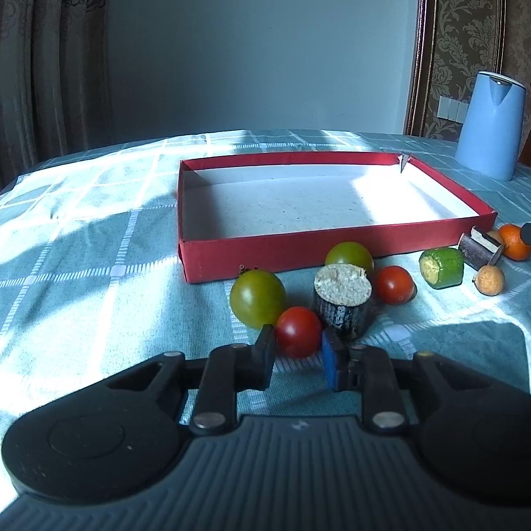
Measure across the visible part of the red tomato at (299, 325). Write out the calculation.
True span ≈ 2.6 cm
Edges: (299, 306), (299, 359)
Apparent span = 359 - 306 = 53 px
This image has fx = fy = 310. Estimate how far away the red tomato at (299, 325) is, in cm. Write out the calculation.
Depth = focal length · true span / apparent span = 310 · 2.6 / 53 = 15.2 cm
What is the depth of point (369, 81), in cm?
103.2
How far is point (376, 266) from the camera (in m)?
0.242
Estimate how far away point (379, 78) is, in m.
1.021
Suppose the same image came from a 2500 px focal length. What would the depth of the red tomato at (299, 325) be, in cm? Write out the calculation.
Depth = focal length · true span / apparent span = 2500 · 2.6 / 53 = 122.6 cm
